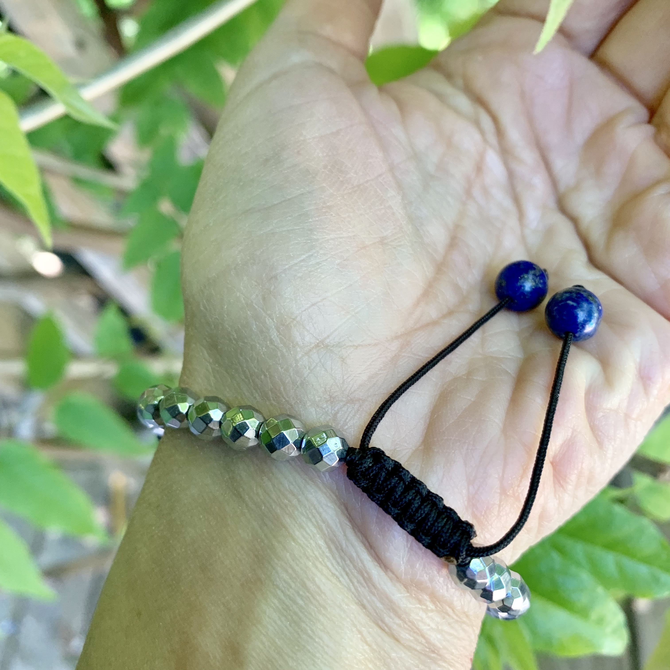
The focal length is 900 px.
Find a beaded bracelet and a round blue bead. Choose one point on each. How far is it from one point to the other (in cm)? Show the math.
Beaded bracelet: at (388, 472), depth ≈ 12.0 cm
Round blue bead: at (573, 313), depth ≈ 13.4 cm
Difference across the image ≈ 3.6 cm
Depth difference = 13.4 - 12.0 = 1.4 cm
Straight-line distance = sqrt(difference across the image^2 + depth difference^2) = sqrt(3.6^2 + 1.4^2) = 3.9 cm
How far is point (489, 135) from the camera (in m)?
0.16
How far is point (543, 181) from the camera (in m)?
0.16
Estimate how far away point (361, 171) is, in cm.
14.5
